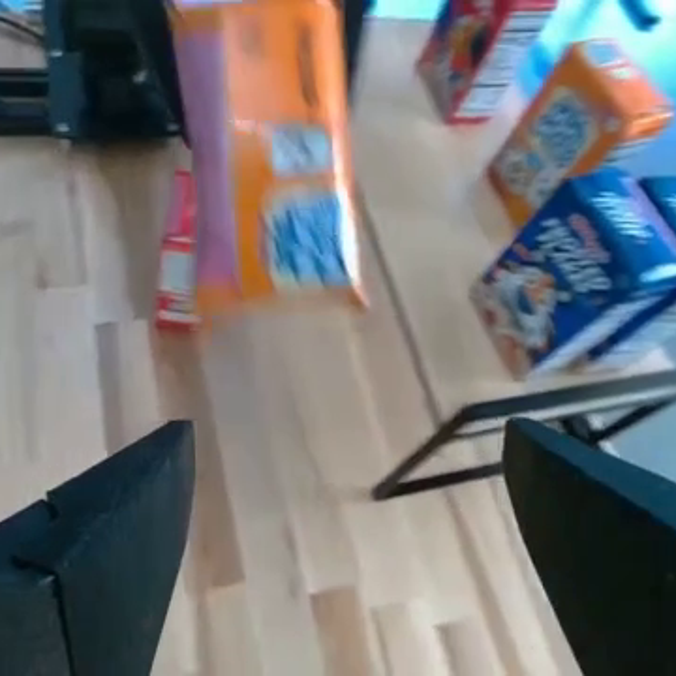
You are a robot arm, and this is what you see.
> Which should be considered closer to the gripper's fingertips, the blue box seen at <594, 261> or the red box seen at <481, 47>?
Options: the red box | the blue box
the blue box
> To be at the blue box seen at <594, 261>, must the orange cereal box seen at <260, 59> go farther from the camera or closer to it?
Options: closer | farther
farther
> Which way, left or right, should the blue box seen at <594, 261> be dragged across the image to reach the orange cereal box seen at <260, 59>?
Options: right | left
left
